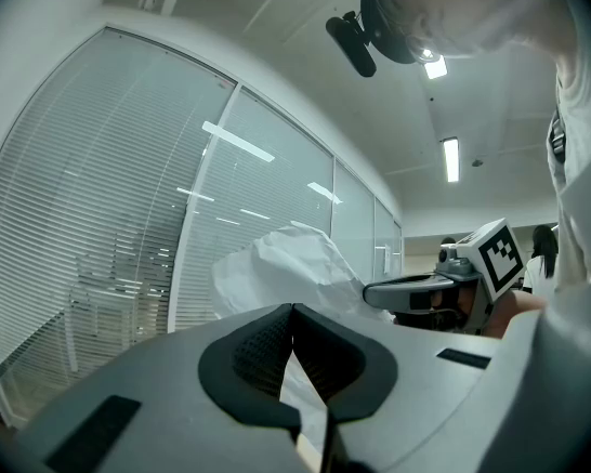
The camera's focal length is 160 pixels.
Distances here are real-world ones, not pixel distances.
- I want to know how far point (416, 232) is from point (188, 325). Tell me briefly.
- ~469.7cm
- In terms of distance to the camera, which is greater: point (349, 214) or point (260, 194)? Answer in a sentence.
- Point (349, 214) is deeper.
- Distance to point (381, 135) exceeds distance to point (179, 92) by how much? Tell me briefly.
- Around 194.9cm deeper.
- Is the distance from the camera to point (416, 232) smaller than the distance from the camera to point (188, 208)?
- no
